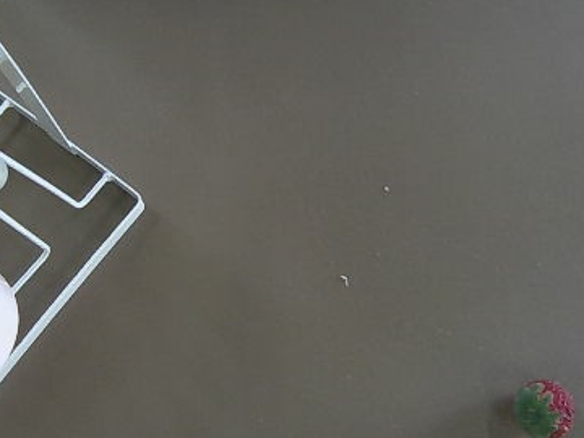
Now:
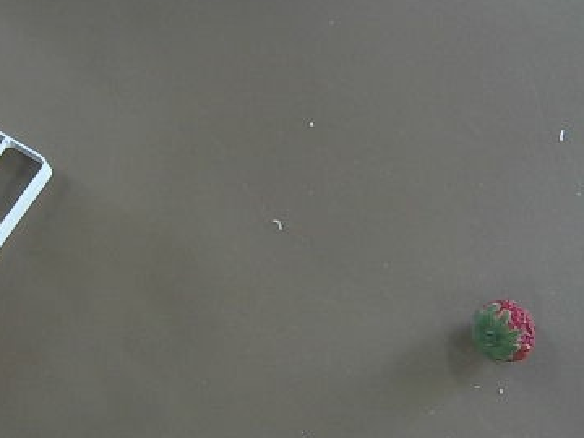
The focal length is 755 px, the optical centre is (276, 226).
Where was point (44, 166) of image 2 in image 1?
[139, 202]
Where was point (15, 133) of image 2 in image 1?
[115, 168]
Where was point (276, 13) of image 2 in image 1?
[365, 78]
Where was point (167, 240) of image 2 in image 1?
[242, 283]
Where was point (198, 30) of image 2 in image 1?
[291, 86]
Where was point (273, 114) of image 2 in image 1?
[352, 175]
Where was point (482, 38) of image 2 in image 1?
[557, 123]
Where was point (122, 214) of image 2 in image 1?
[203, 254]
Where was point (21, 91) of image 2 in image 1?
[124, 127]
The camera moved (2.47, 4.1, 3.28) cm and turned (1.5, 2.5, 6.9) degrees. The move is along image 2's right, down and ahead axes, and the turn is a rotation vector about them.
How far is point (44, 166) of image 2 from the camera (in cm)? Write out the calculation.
Match in image 1: (139, 202)
Lens distortion: small
Without the rotation = (139, 202) rotated by (-1.5, -2.5, -6.9) degrees = (104, 240)
Parallax in y = 240 - 166 = 74 px
Pixels from centre = 240 - 226 = 14 px
Depth = (focal length * move down - pixels from centre * move ahead) / parallax = (755 * 4.1 - 14 * 3.28) / 74 = (3095.5 - 45.92) / 74 = 3049.58 / 74 = 41.2 cm
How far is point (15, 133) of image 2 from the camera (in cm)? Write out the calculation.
Match in image 1: (115, 168)
Lens distortion: small
Without the rotation = (115, 168) rotated by (-1.5, -2.5, -6.9) degrees = (76, 209)
Parallax in y = 209 - 133 = 76 px
Pixels from centre = 209 - 226 = -17 px
Depth = (focal length * move down - pixels from centre * move ahead) / parallax = (755 * 4.1 - (-17) * 3.28) / 76 = (3095.5 - (-55.76)) / 76 = 3151.26 / 76 = 41.5 cm
